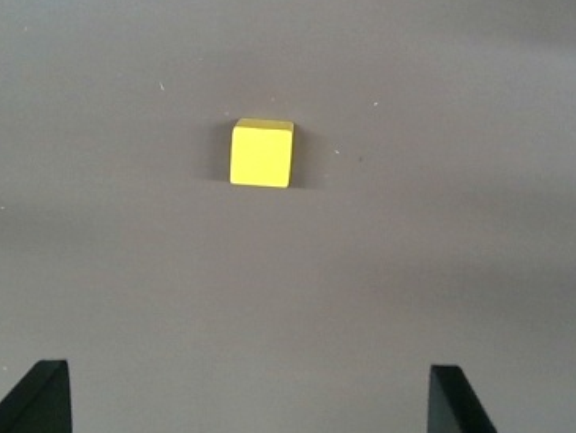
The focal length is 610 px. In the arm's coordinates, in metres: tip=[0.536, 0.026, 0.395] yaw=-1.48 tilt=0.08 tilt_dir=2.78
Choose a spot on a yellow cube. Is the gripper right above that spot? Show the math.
Yellow cube: pixel (264, 155)
Going straight down, the gripper lands at: (293, 150)
Offset right in the image ≈ -0.025 m
Offset up in the image ≈ -0.005 m
Image right, in the arm's axes = (cos(yaw), sin(yaw)) = (cos(-1.48), sin(-1.48)) = (0.091, -0.996)
Image up, in the arm's axes = (-sin(yaw), cos(yaw)) = (0.996, 0.091)
Move = offset right × image right + offset up × image up = -0.025 × (0.091, -0.996) + (-0.005) × (0.996, 0.091) = (-0.007, 0.024) m
Goal = tip + move = (0.536, 0.026) + (-0.007, 0.024) = (0.529, 0.050) m
Distance to move = √((-0.007)² + 0.024²) = 0.025 m
Lined up (within 0.02 m)? 0.025 ≥ 0.02, so no
